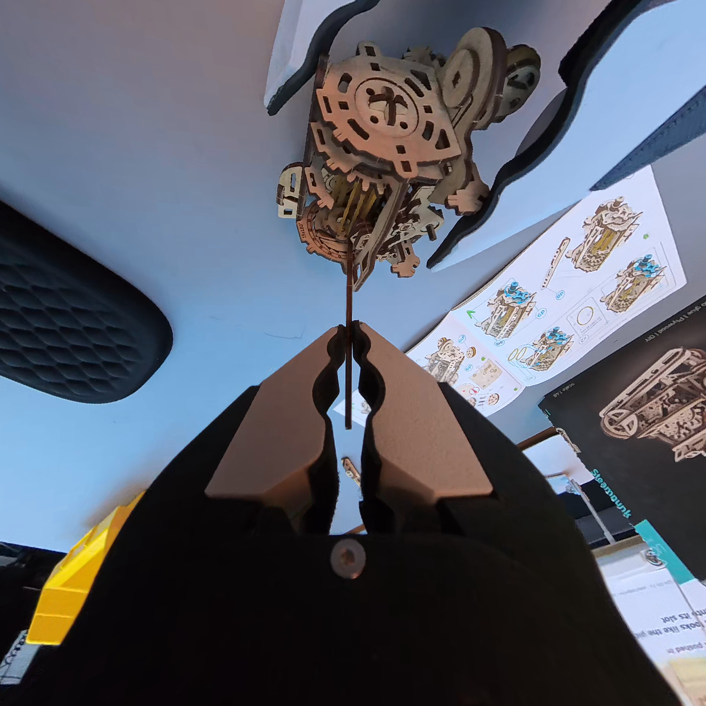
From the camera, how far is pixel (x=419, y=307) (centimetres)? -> About 24.6 centimetres.
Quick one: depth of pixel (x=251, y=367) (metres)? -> Looks like 0.267 metres.
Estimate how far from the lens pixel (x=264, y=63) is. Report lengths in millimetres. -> Estimated at 150 millimetres.
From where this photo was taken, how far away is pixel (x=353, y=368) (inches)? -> The camera is 11.0 inches from pixel (x=353, y=368).
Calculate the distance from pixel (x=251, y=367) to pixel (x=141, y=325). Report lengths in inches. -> About 3.5 inches apart.
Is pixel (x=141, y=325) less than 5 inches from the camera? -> no
